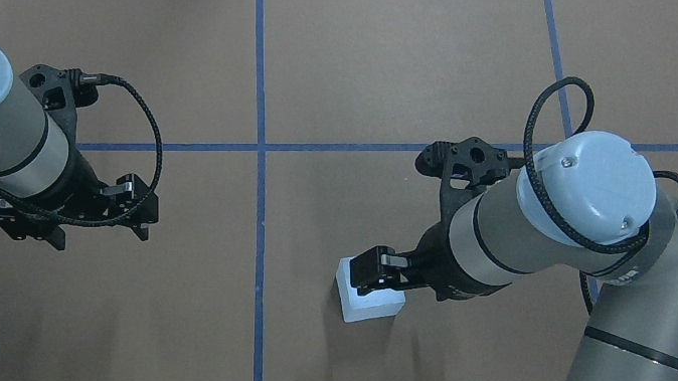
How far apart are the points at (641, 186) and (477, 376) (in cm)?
38.7
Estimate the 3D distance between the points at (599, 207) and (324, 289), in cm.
41.9
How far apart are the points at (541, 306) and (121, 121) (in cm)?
56.8
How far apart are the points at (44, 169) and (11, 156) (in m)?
0.039
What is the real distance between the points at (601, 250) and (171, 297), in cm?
49.3
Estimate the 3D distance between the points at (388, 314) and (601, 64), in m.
0.462
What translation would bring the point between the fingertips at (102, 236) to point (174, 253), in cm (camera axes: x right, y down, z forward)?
6.2, 2.1, 10.4
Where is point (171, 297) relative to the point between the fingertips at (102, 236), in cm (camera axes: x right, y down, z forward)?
6.2, 7.2, 8.0
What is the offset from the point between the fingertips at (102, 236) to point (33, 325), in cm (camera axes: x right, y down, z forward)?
-9.6, 10.3, 6.7
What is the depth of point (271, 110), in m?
0.918
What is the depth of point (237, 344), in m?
0.811
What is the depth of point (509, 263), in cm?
53.8
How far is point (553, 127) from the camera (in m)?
0.912
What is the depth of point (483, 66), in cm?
94.3
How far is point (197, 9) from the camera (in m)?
0.974
